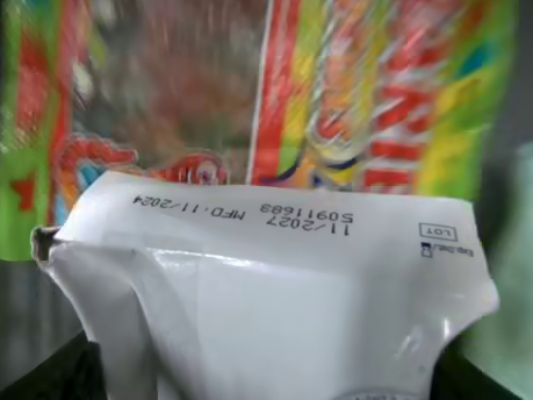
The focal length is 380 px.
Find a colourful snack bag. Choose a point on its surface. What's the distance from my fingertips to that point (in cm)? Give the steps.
Where the fingertips would meet: pixel (257, 325), depth ~ 9.5 cm
Colourful snack bag: pixel (275, 84), depth ~ 12.1 cm
Forward = object depth - fingertip depth = 12.1 - 9.5 = 2.6 cm
Right of the fingertips ~ 0.6 cm
Down from the fingertips ~ -6.8 cm
Distance = sqrt(forward**2 + right**2 + down**2) = sqrt(2.6**2 + 0.6**2 + (-6.8)**2) = 7.3 cm
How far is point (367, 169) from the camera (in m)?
0.123
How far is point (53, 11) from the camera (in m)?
0.133
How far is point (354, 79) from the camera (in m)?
0.119
